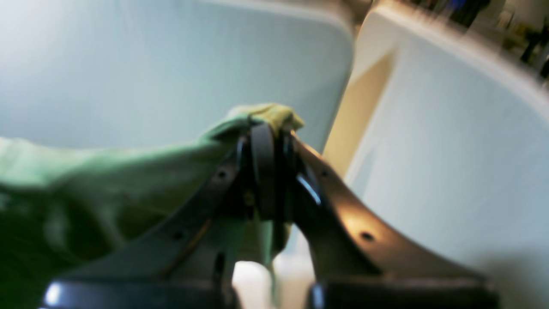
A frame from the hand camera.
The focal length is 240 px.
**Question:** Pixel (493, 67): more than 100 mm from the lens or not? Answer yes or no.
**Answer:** Yes.

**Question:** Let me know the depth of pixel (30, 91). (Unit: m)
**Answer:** Maybe 0.389 m.

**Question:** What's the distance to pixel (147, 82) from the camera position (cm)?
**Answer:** The depth is 37.7 cm.

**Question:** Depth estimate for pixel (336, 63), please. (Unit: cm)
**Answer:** About 35.6 cm from the camera.

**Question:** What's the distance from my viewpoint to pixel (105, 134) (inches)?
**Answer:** It's roughly 16.7 in from the lens.

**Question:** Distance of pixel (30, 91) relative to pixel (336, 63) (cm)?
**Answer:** The distance is about 50.8 cm.

